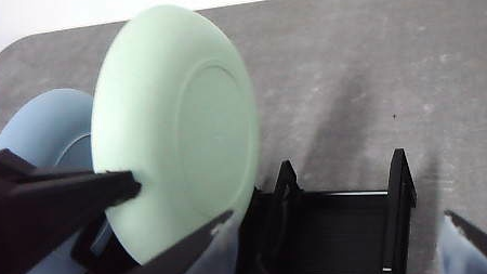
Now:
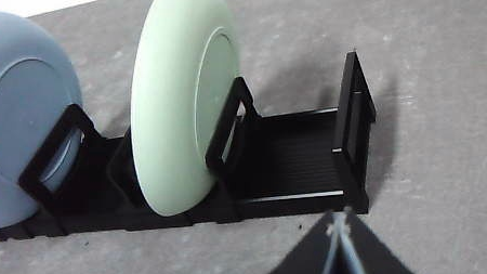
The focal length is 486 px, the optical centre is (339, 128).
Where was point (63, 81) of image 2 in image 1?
hidden
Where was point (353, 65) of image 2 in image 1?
[401, 161]
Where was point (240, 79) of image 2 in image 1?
[287, 162]
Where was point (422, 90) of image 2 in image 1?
[463, 176]
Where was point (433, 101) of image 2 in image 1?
[474, 191]
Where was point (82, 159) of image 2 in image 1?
hidden
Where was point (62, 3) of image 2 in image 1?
[95, 20]
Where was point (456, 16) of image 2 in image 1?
out of view
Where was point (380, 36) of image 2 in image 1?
[421, 104]
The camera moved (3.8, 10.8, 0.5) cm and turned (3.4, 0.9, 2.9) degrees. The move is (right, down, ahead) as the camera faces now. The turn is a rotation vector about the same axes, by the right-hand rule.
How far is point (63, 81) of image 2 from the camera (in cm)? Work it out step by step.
In image 1: hidden, so can't triangulate
Depth by eye ≈ 48.8 cm
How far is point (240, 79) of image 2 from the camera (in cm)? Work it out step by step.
In image 1: (287, 162)
Lens distortion: small
Corrected for the turn = (287, 162) rotated by (-3.4, -0.9, -2.9) degrees = (281, 194)
Disparity in y = 194 − 79 = 115 px
Pixels from centre = 194 − 128 = 66 px
Depth = (focal length × move down − pixels from centre × move ahead) ÷ disparity = (486 × 10.8 − 66 × 0.5) ÷ 115 = (5248.8 − 33) ÷ 115 = 5215.8 ÷ 115 = 45.4 cm
